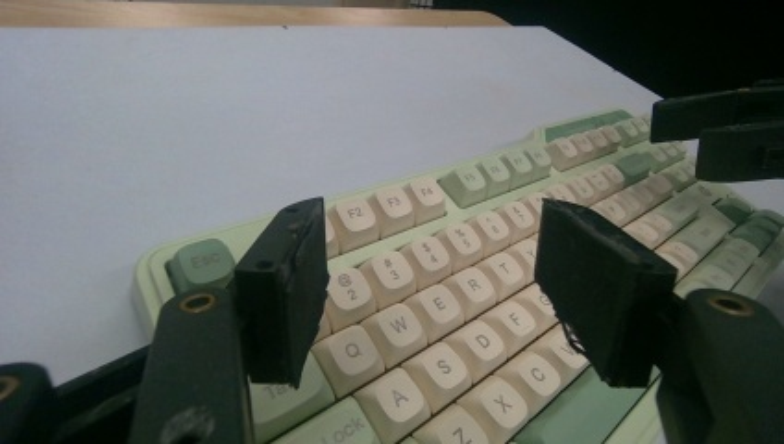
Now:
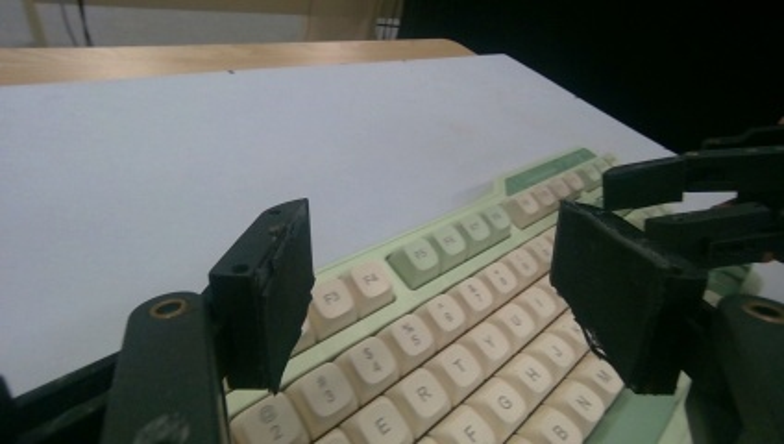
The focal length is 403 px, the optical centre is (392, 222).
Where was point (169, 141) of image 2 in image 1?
[233, 82]
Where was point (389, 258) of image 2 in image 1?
[440, 181]
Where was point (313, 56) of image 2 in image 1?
[357, 20]
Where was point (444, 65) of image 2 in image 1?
[483, 33]
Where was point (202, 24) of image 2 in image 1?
out of view
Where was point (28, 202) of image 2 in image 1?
[121, 124]
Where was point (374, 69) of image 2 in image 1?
[416, 32]
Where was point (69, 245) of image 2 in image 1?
[157, 159]
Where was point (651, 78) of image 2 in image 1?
[692, 59]
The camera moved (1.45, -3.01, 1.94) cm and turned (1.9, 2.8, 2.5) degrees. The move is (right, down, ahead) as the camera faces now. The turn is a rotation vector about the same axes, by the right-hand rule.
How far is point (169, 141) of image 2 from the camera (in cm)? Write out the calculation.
Same point in image 1: (233, 82)
Lens distortion: small
With the camera's turn undone = (233, 82) rotated by (-1.9, -2.8, -2.5) degrees = (206, 102)
Shift in y = 102 − 141 = -39 px
Pixels from centre = 102 − 222 = -120 px
Depth = (focal length × move down − pixels from centre × move ahead) / shift = (403 × (-3.01) − (-120) × 1.94) / (-39) = (-1213.03 − (-232.8)) / (-39) = -980.23 / (-39) = 25.1 cm
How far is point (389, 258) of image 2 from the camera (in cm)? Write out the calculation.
Same point in image 1: (440, 181)
Lens distortion: small
With the camera's turn undone = (440, 181) rotated by (-1.9, -2.8, -2.5) degrees = (418, 193)
Shift in y = 193 − 258 = -65 px
Pixels from centre = 193 − 222 = -29 px
Depth = (focal length × move down − pixels from centre × move ahead) / shift = (403 × (-3.01) − (-29) × 1.94) / (-65) = (-1213.03 − (-56.26)) / (-65) = -1156.77 / (-65) = 17.8 cm
